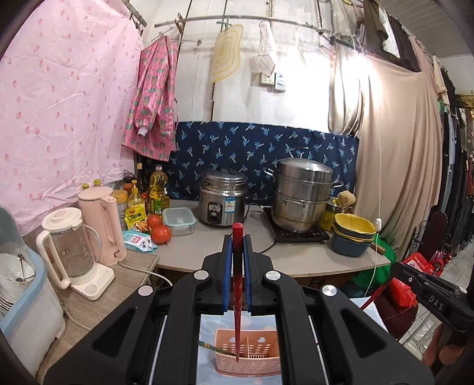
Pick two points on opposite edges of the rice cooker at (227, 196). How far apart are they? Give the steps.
Physical size ≈ 22.3 cm
Edge pixels: (199, 195), (245, 198)
Size in pixels = √((245 - 199)² + (198 - 195)²) = 46 px
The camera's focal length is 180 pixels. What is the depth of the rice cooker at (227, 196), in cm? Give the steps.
Distance from the camera = focal length × physical size / size in pixels = 180 × 22.3 / 46 = 87.3 cm
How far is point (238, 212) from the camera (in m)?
0.90
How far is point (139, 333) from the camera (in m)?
0.04
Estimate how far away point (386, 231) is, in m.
1.03
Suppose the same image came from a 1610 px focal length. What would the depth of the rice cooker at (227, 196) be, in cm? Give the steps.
Distance from the camera = focal length × physical size / size in pixels = 1610 × 22.3 / 46 = 780.5 cm
